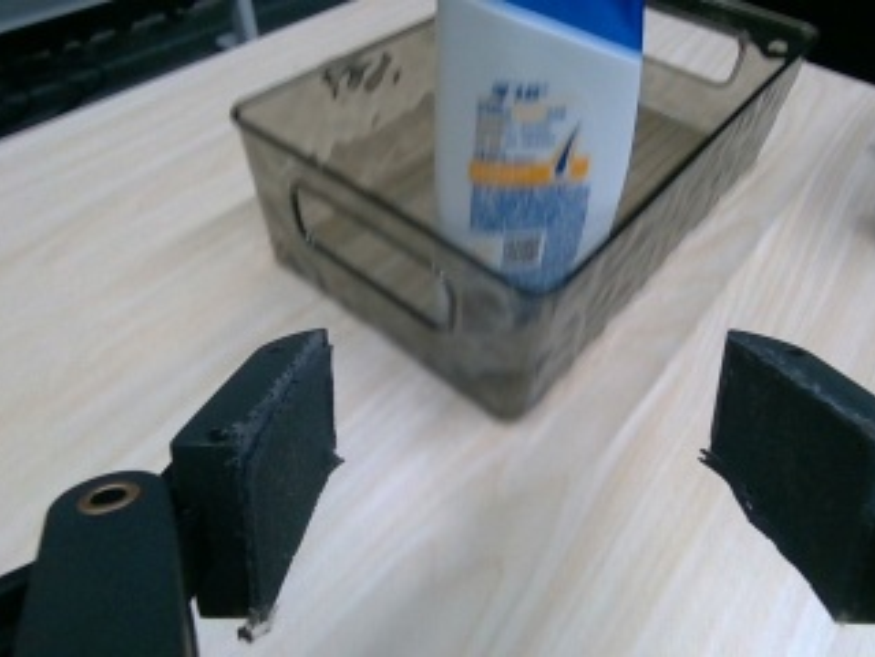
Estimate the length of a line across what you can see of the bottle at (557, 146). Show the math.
Physical size ≈ 5.7 cm
Edge pixels: (436, 146), (630, 146)
Size in pixels = 630 − 436 = 194 px
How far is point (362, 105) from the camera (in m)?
0.289
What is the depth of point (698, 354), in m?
0.265
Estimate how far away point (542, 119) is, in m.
0.156
